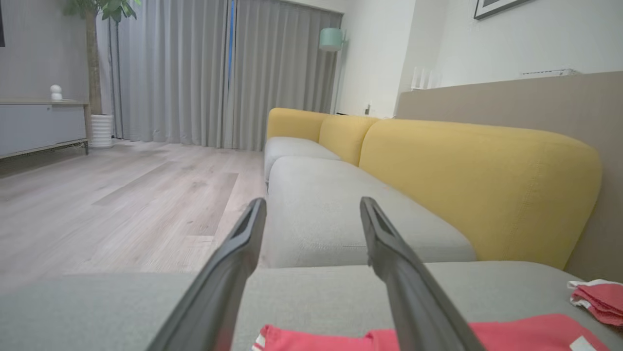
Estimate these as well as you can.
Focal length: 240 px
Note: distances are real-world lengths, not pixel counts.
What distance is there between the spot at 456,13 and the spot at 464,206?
160.5 centimeters
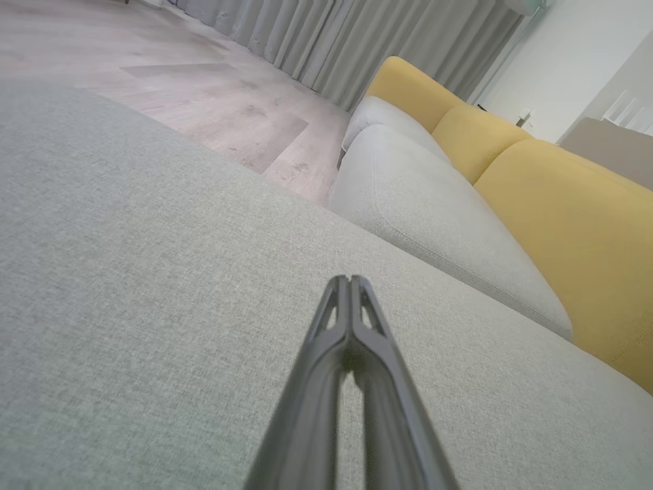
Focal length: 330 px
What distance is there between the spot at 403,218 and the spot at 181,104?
121.5 centimeters
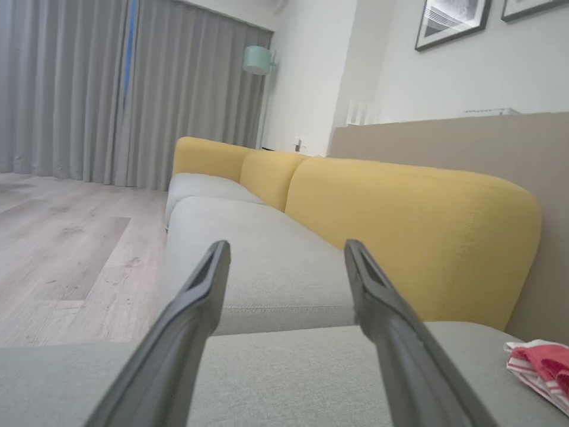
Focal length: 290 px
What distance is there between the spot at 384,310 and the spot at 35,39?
393.3 centimeters
